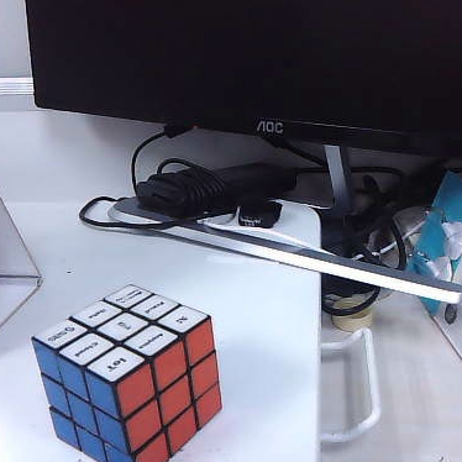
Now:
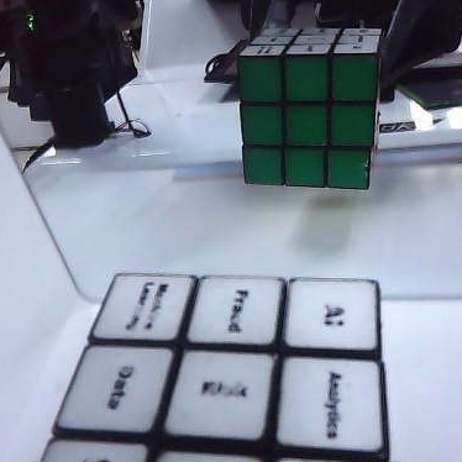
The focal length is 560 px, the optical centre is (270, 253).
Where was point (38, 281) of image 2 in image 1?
out of view
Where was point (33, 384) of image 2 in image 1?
out of view
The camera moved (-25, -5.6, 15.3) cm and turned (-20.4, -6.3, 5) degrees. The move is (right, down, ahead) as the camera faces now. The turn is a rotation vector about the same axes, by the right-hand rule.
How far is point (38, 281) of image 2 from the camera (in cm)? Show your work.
Match in image 1: out of view, so can't triangulate
Depth by eye ≈ 24.6 cm
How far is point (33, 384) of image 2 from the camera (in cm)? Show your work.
Match in image 1: out of view, so can't triangulate
Depth by eye ≈ 20.6 cm
